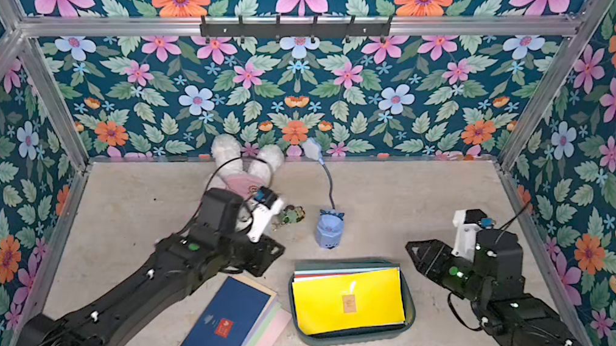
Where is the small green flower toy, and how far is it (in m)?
(294, 215), 1.086 m
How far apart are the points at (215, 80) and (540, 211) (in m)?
0.878
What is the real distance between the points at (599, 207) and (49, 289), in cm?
119.2
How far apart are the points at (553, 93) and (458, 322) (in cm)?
66.7
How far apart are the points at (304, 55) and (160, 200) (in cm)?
50.5
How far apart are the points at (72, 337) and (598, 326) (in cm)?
101.8
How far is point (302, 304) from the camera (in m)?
0.913
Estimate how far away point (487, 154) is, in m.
1.261
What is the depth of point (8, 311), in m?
0.954
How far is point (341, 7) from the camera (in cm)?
93.2
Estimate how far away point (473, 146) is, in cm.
123.6
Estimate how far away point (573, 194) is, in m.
1.003
